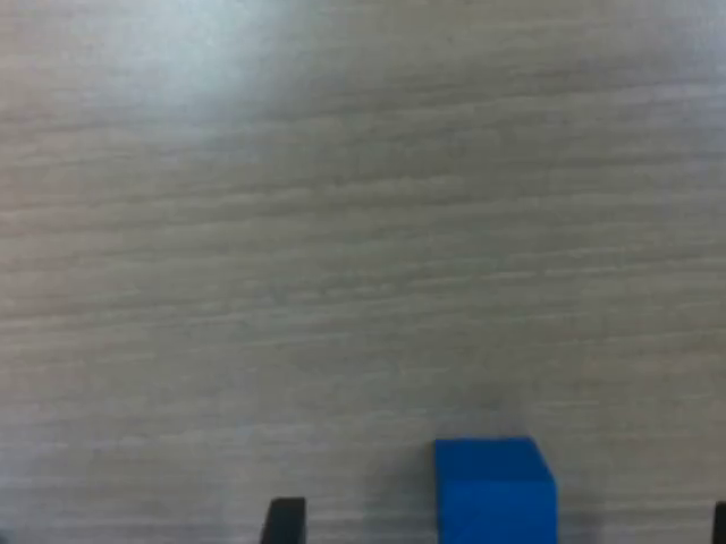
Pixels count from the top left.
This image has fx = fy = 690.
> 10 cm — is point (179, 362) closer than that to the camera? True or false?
false
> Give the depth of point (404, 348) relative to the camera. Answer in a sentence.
Its depth is about 17.5 cm.
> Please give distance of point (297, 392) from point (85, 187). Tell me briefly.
Somewhere around 7.3 cm.
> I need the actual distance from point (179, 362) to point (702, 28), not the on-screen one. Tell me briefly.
About 15.0 cm, straight-line.
